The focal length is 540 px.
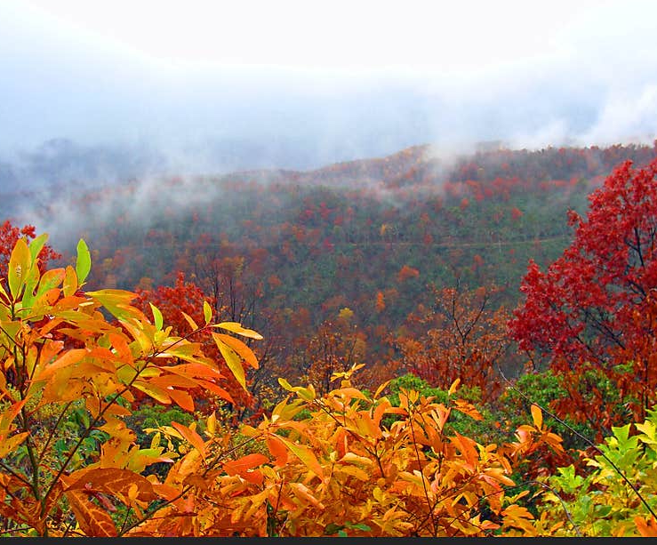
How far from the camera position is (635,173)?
8.62 m

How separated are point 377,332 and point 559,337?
1930cm

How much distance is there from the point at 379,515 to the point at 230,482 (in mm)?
382

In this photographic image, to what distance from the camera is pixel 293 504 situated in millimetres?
1304

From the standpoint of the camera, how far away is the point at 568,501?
2.26 metres

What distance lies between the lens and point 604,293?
327 inches

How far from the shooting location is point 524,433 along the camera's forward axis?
5.23 ft

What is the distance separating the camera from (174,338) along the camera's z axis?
109 cm

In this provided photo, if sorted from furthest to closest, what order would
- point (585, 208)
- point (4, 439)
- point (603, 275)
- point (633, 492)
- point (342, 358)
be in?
point (585, 208) → point (342, 358) → point (603, 275) → point (633, 492) → point (4, 439)

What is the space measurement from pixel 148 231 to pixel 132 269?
12.7 metres

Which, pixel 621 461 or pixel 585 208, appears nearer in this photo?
pixel 621 461

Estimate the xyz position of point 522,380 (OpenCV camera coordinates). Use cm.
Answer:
(190, 105, 527)

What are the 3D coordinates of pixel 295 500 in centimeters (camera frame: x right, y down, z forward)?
(-8, 55, 131)

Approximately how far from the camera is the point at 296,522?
1.33 m

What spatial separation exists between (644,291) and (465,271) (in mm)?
27143

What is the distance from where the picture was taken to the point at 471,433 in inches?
173

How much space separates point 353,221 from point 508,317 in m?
33.5

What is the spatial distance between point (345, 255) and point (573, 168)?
25.5 m

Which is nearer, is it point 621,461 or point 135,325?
point 135,325

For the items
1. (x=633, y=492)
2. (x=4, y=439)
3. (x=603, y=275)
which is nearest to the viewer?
(x=4, y=439)

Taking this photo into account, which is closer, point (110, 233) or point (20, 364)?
point (20, 364)

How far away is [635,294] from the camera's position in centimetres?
819

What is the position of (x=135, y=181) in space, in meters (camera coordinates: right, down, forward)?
(-22.70, -10.68, 64.08)
